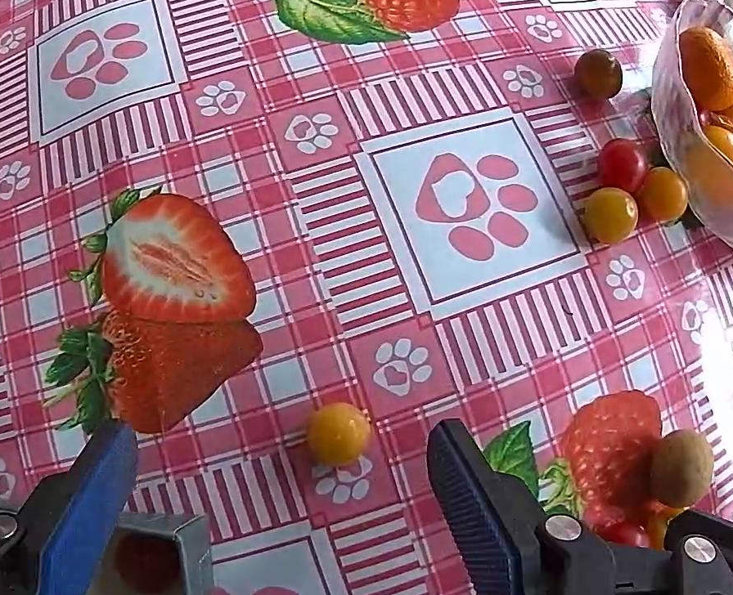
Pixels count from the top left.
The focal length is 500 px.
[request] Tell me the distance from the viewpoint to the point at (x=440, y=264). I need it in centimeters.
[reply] 18 centimeters.
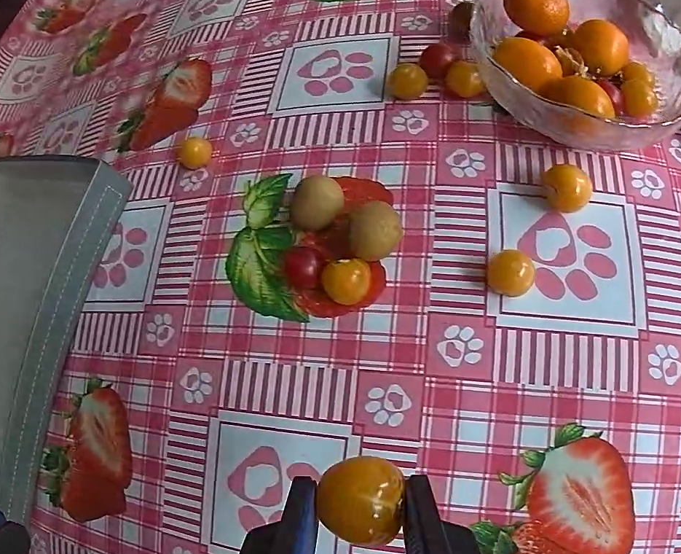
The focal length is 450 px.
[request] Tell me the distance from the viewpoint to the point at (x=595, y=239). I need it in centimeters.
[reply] 19 centimeters.
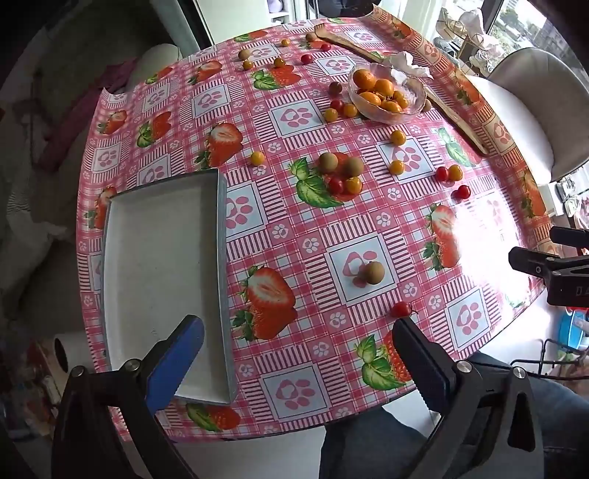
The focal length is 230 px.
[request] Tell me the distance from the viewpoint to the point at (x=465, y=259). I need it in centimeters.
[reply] 26 centimeters.
